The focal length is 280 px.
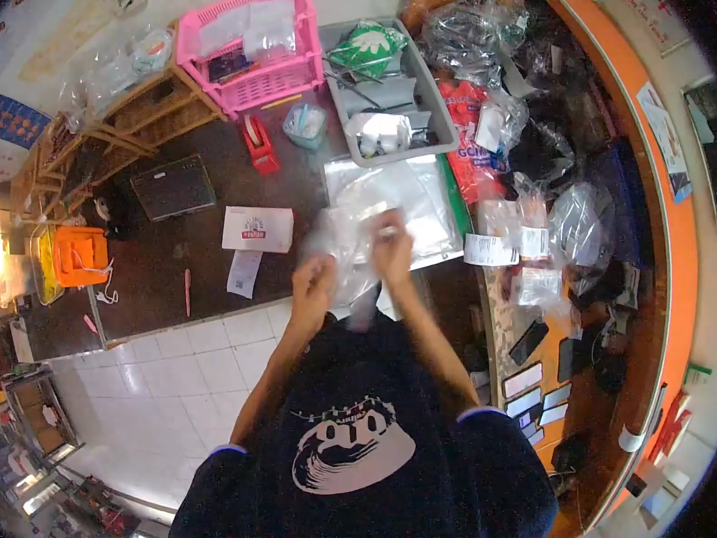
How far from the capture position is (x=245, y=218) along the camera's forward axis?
2.044ft

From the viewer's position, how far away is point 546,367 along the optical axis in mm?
771

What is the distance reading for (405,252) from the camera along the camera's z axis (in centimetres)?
43.7

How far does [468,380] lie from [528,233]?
1.477ft

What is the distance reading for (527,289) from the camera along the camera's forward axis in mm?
685

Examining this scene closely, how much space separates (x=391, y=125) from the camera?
64.0 cm

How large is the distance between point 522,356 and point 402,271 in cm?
65.5

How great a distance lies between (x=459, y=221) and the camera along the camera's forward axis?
2.350ft

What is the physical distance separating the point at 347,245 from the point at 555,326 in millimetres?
826

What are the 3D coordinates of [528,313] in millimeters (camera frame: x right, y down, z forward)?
(548, 143, 750)

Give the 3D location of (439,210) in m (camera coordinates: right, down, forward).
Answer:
(0.214, -0.152, 0.690)

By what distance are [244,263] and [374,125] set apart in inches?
19.50

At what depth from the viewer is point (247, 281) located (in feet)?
2.21

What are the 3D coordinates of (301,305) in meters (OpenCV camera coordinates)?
(-0.081, 0.052, 0.388)

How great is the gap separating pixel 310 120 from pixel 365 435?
26.69 inches

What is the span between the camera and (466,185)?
2.292 feet

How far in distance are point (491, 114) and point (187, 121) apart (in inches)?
36.36

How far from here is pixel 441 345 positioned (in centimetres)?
41.8
